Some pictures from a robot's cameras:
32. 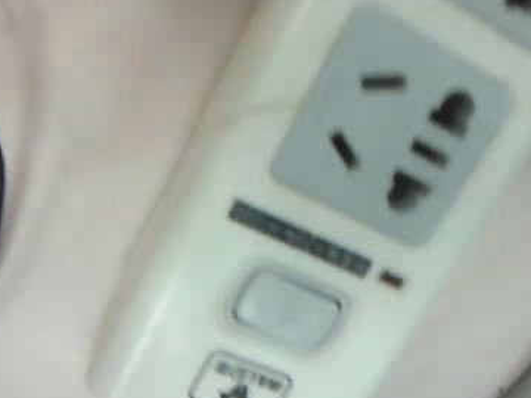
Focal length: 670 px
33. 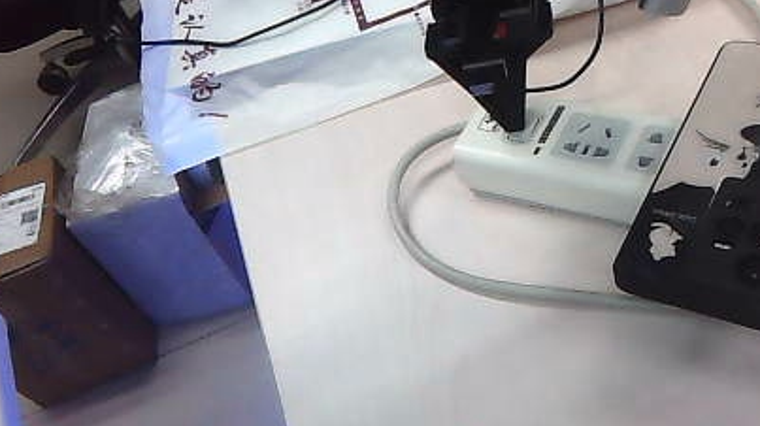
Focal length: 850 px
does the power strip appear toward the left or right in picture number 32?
Right

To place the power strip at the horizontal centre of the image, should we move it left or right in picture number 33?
Left

